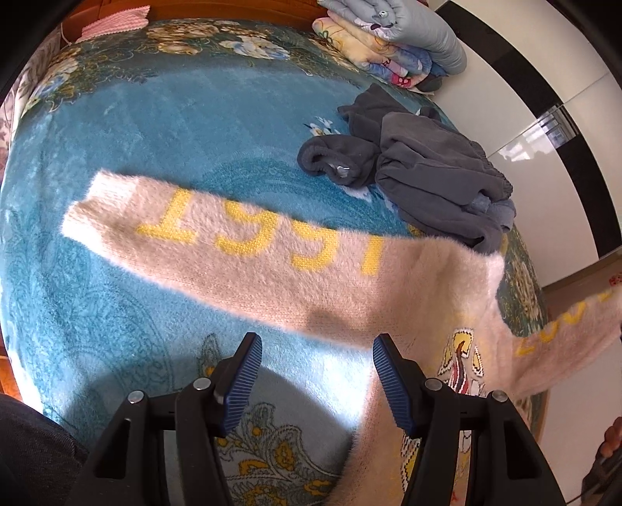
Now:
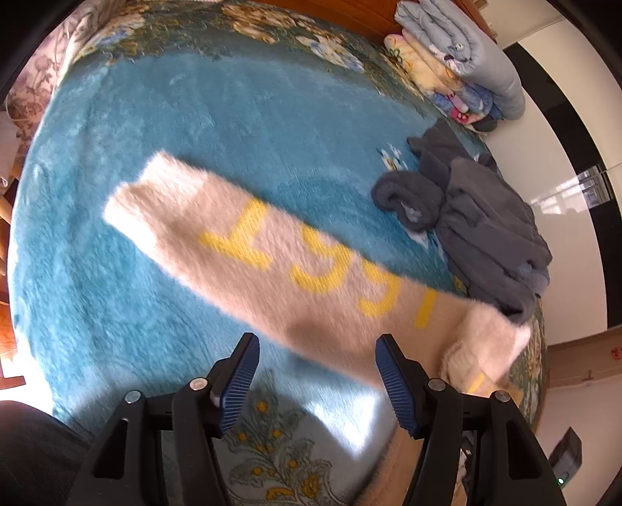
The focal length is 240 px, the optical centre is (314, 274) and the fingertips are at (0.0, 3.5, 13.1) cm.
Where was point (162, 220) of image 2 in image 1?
[106, 222]
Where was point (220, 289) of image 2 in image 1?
[154, 267]
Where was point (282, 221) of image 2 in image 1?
[205, 201]
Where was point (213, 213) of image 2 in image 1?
[146, 209]
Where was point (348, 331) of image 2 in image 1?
[281, 286]
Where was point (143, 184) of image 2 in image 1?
[89, 199]
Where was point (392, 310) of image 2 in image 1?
[331, 262]
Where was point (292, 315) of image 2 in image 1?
[219, 278]
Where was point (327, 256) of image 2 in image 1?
[251, 223]
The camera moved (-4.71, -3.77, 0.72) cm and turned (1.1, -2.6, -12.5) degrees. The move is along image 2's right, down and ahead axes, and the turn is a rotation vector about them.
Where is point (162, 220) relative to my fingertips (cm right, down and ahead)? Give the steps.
Same point in image 1: (106, 222)
Lens distortion: too large to triangulate
Depth ≈ 14.1 cm
Right of the camera ≈ -10.7 cm
Down from the camera ≈ -3.9 cm
From the fingertips = (right, down, depth) − fingertips = (-10.7, -3.9, 14.1) − (0.0, 3.5, 13.1) = (-10.7, -7.4, 1.0) cm
Between the fingers? no
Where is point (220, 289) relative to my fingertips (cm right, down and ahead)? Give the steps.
Same point in image 1: (154, 267)
Lens distortion: too large to triangulate
Depth ≈ 14.8 cm
Right of the camera ≈ -6.1 cm
Down from the camera ≈ 1.0 cm
From the fingertips = (right, down, depth) − fingertips = (-6.1, 1.0, 14.8) − (0.0, 3.5, 13.1) = (-6.1, -2.5, 1.7) cm
Between the fingers? no
